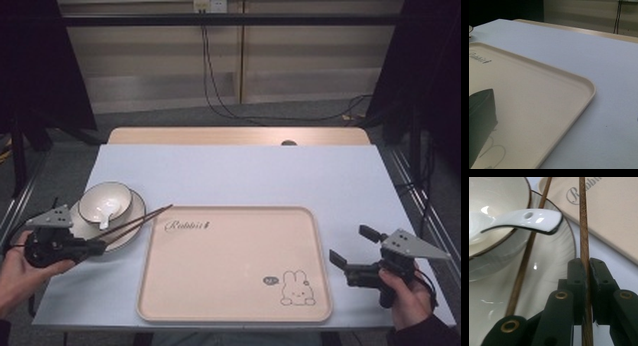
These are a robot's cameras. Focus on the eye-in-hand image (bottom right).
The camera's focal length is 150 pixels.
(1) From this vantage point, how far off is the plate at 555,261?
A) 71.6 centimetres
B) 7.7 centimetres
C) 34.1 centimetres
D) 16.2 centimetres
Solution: D) 16.2 centimetres
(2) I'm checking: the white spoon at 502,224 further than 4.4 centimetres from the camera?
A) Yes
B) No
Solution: A) Yes
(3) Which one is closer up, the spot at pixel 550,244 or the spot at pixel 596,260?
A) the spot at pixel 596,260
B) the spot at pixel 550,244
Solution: A) the spot at pixel 596,260
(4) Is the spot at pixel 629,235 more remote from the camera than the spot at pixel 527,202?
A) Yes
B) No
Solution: A) Yes
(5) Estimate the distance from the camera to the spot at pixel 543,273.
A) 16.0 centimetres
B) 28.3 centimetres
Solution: A) 16.0 centimetres
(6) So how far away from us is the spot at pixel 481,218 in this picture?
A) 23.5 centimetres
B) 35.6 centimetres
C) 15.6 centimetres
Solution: C) 15.6 centimetres
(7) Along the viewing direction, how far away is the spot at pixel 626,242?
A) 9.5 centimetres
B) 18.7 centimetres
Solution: B) 18.7 centimetres
